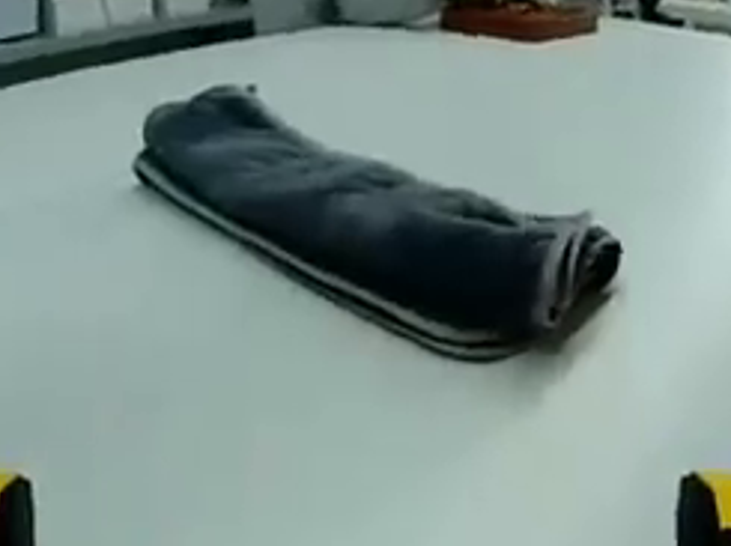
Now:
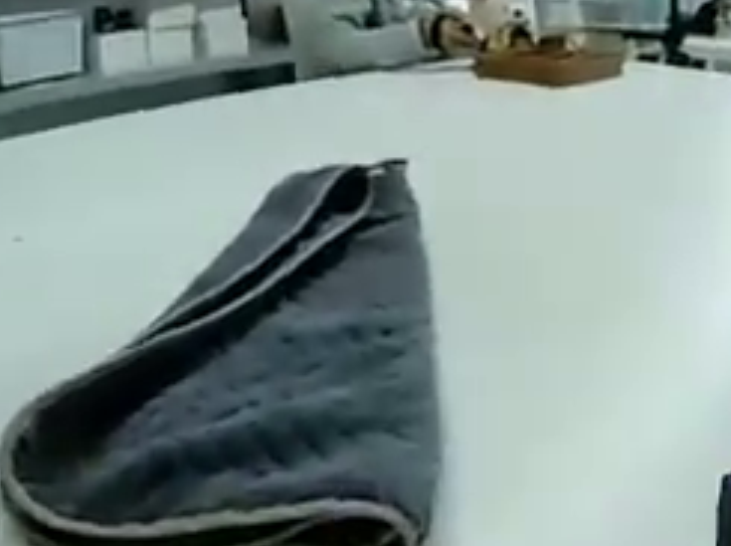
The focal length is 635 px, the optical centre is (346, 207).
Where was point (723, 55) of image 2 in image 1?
[700, 15]
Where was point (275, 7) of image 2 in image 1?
out of view
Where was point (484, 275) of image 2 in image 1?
hidden
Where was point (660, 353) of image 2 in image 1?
[657, 358]
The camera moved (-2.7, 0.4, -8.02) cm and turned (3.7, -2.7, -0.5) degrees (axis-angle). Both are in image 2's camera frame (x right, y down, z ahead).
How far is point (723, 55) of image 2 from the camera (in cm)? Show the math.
Same point in image 1: (700, 15)
Lens distortion: too large to triangulate
Depth by eye ≈ 270.0 cm
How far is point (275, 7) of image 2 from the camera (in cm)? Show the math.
Same point in image 1: out of view, so can't triangulate
Depth by eye ≈ 330.6 cm
